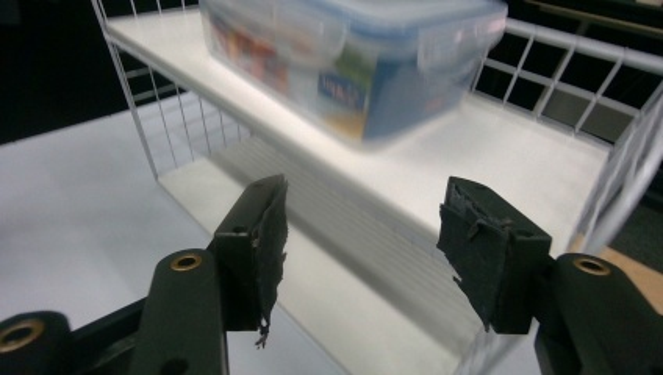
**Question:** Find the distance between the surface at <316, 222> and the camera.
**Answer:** 15.5 in

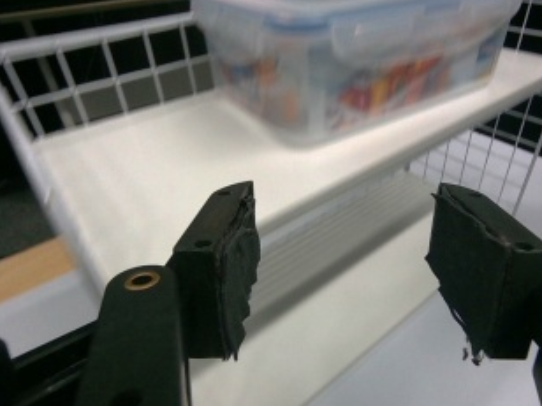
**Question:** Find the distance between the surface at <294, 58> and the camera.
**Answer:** 7.1 in

